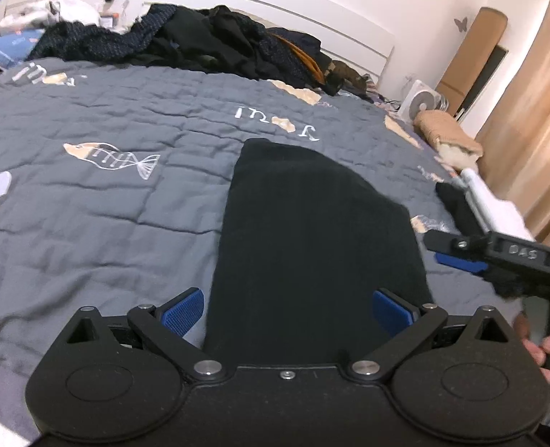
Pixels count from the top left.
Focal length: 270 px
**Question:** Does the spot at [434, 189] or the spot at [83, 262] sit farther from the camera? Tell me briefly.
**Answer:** It's the spot at [434, 189].

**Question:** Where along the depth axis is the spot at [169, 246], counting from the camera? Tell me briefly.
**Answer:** 23.4 cm, roughly.

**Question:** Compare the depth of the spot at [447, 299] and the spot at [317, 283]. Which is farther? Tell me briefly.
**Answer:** Looks like the spot at [447, 299].

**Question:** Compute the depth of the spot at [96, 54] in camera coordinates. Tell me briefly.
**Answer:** About 44.7 cm.

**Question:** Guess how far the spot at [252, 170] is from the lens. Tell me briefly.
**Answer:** About 31.9 cm.

